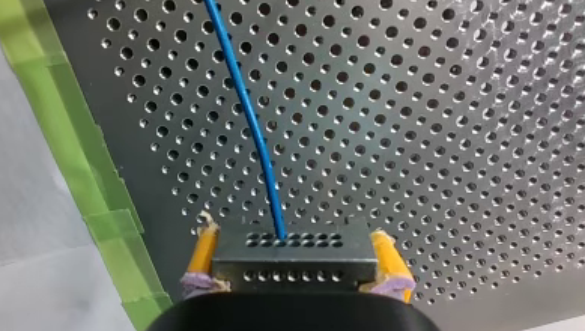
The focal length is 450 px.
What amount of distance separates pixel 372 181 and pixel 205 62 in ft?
0.500

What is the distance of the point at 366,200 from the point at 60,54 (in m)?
0.242

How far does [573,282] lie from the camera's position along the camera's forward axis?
1.311 ft

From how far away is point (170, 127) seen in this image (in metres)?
0.326

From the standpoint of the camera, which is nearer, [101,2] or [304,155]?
[101,2]

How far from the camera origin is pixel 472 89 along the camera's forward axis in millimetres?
325

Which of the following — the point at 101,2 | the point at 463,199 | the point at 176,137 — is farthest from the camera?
the point at 463,199

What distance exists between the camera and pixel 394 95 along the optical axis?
0.325 meters

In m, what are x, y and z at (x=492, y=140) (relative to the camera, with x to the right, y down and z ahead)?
(0.150, -0.019, 0.343)

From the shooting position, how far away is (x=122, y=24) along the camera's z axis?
0.297 metres

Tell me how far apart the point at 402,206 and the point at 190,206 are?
16.9 cm

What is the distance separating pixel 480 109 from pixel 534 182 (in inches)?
3.23

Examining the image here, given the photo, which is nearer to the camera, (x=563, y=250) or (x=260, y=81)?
(x=260, y=81)

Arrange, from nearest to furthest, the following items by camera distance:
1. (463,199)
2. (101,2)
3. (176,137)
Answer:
(101,2) → (176,137) → (463,199)

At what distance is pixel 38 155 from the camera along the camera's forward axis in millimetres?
332

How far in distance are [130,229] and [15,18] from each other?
0.548 feet

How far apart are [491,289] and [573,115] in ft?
0.534

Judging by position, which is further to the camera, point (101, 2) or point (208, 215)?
point (208, 215)

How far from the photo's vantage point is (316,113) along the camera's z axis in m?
0.328

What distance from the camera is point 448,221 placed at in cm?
37.0

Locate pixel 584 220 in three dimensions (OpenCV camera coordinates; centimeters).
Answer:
(24.0, 4.5, 37.4)

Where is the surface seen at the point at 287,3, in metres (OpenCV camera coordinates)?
(-0.003, -0.105, 0.296)

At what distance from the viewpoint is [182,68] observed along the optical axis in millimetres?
310
